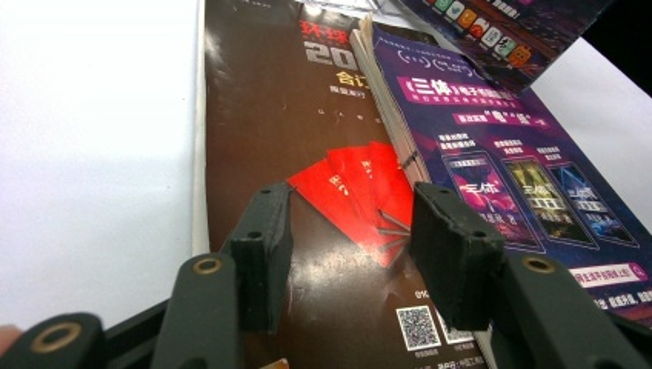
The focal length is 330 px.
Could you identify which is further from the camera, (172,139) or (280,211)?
(172,139)

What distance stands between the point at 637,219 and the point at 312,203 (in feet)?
0.784

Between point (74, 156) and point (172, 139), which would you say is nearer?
point (74, 156)

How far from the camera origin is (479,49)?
0.293 metres

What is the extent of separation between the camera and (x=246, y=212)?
0.275 feet

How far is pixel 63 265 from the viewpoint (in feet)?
0.373

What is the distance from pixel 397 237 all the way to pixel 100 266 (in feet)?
0.403

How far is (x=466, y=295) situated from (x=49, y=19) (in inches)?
9.25

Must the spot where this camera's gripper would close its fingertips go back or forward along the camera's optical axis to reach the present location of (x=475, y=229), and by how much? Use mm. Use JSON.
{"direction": "back", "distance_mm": 40}

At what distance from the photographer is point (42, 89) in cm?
15.0

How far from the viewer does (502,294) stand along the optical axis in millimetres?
68

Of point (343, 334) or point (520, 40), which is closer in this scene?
point (343, 334)

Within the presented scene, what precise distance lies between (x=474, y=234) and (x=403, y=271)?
8.4 centimetres

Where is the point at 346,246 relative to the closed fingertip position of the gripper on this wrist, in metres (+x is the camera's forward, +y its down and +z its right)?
(0.036, 0.020, 0.000)

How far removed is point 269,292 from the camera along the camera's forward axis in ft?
0.240

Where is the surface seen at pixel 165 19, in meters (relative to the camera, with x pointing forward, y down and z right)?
(0.209, -0.104, -0.101)

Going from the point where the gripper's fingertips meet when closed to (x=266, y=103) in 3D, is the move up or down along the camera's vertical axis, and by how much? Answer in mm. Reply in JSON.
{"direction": "up", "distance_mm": 53}

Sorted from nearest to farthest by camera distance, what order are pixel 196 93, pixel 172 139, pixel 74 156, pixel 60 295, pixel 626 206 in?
pixel 60 295 < pixel 74 156 < pixel 172 139 < pixel 196 93 < pixel 626 206

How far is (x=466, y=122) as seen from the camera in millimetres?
228

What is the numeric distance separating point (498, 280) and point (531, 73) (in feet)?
0.894

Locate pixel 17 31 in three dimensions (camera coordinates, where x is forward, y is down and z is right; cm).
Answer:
(16.5, -7.6, -15.3)

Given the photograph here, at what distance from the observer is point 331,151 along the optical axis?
0.181 metres

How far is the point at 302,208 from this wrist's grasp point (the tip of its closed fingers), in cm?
4.5

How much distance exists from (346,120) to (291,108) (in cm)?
3.4

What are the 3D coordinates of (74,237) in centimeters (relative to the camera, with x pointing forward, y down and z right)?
(12.0, 1.9, -9.1)

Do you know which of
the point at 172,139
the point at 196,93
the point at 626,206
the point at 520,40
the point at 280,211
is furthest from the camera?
the point at 520,40

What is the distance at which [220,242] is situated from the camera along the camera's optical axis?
0.129 m
